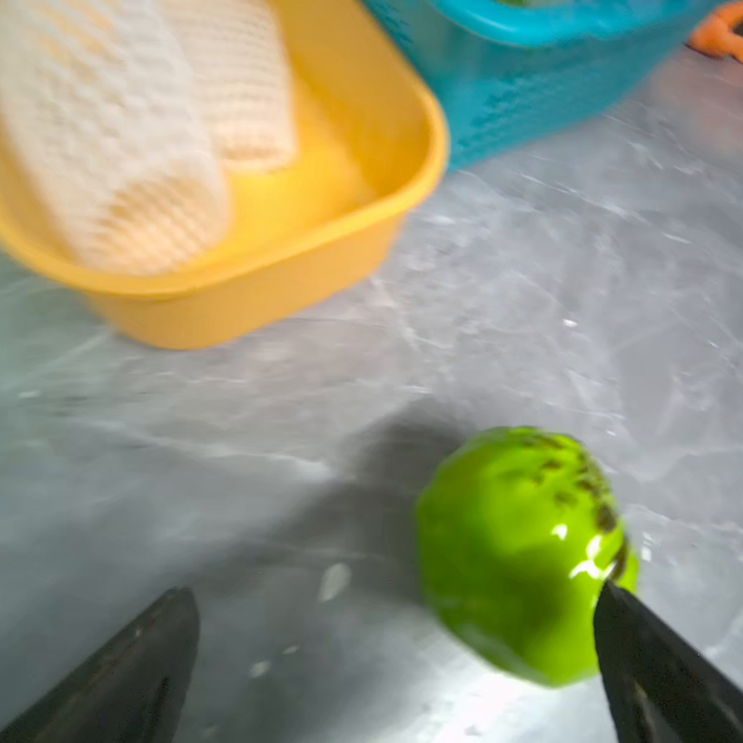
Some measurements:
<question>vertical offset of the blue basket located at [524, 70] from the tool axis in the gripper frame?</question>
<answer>11.9 cm up</answer>
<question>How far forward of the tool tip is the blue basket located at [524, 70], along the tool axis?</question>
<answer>around 17.3 cm</answer>
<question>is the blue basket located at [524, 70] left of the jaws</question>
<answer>no</answer>
